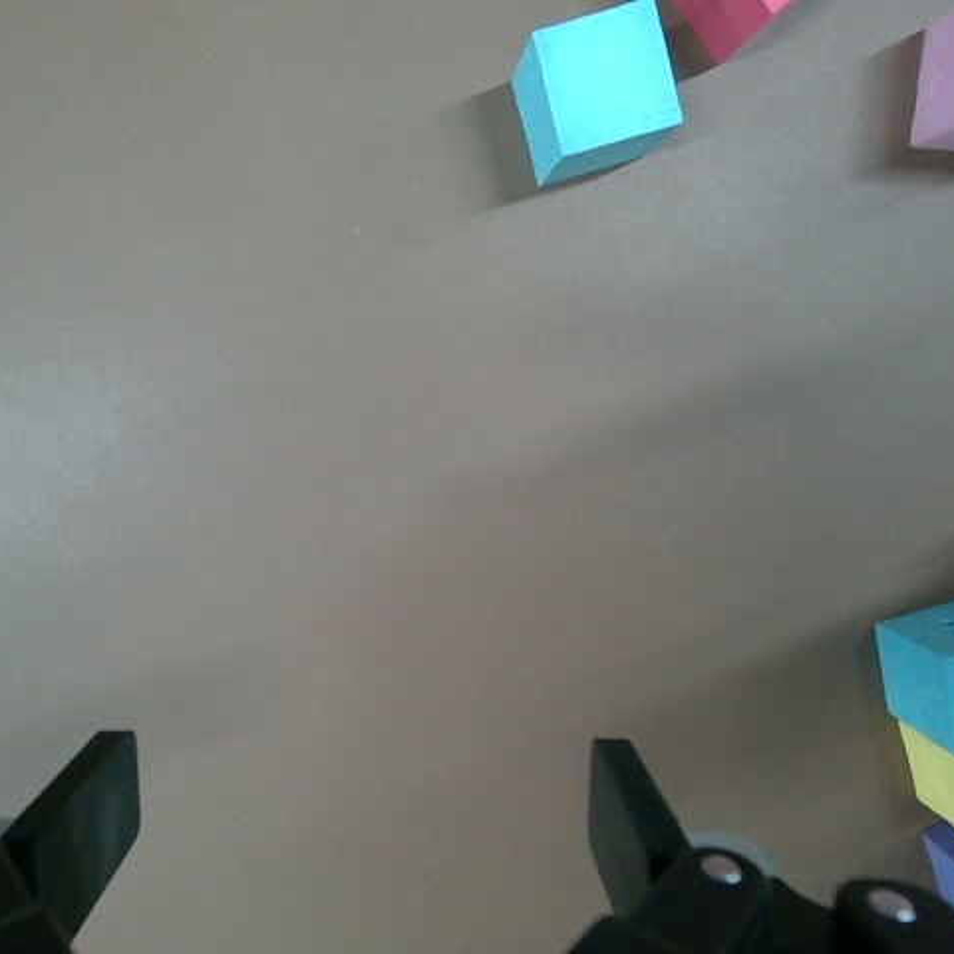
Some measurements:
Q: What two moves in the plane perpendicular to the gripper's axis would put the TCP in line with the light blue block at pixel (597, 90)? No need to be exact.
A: Right 0.10 metres / up 0.23 metres
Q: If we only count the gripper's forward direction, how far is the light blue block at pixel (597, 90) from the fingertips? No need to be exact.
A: 0.22 metres
